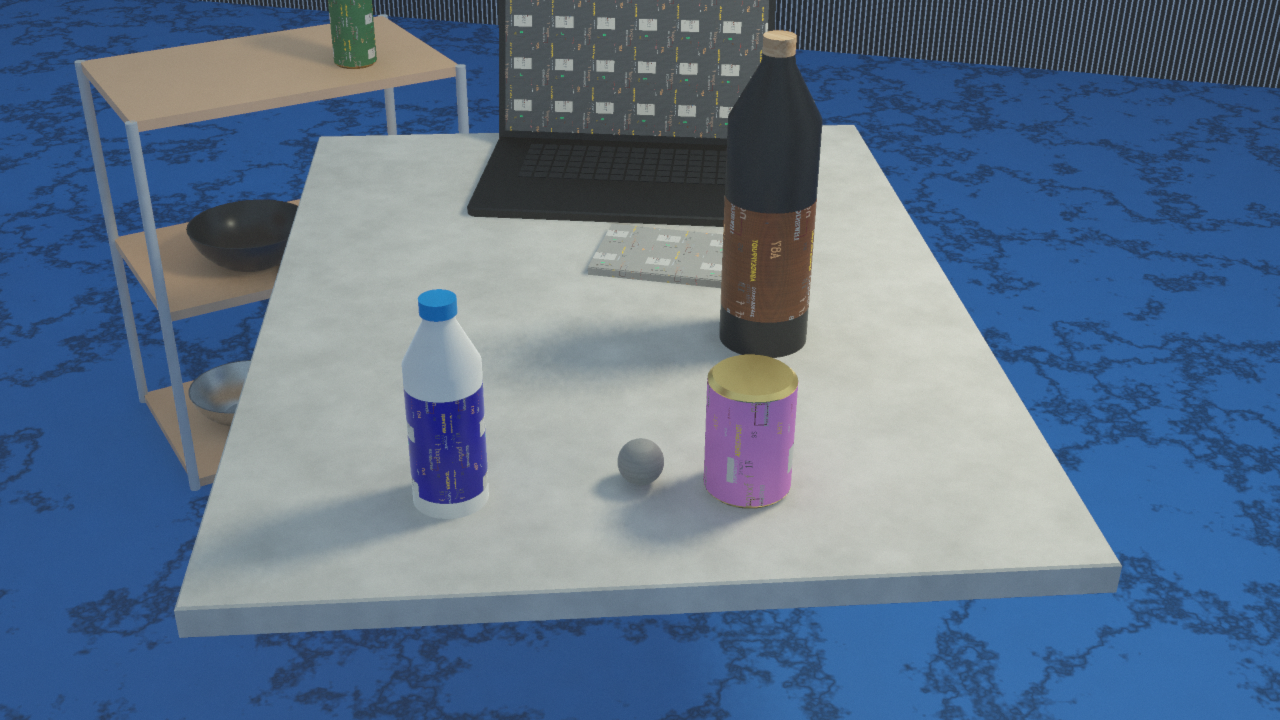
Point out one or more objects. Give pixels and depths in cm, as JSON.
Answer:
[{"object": "can", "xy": [750, 430], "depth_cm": 114.7}, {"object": "bottle", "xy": [770, 207], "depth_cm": 133.0}]

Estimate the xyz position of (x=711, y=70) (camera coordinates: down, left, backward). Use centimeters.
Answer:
(-37.5, -9.3, -185.2)

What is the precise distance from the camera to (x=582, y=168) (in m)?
1.80

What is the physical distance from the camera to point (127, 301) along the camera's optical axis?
243.7 cm

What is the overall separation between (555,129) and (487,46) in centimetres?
256.9

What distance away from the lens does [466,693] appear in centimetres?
190.2

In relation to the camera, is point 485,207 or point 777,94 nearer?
point 777,94

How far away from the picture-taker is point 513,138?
189.3 cm

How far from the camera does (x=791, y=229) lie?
4.412 ft

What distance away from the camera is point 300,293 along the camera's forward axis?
4.999 ft

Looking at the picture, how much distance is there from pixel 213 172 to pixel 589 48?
6.160 feet

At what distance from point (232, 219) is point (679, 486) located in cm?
137.9

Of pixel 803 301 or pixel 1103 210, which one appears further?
pixel 1103 210

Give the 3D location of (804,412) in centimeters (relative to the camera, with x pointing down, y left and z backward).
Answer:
(4.9, -15.2, -132.2)

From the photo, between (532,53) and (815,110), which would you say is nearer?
(815,110)

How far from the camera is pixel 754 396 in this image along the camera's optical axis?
1135 mm

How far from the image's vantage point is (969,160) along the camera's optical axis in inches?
140.62

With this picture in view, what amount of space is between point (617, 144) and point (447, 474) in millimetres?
826
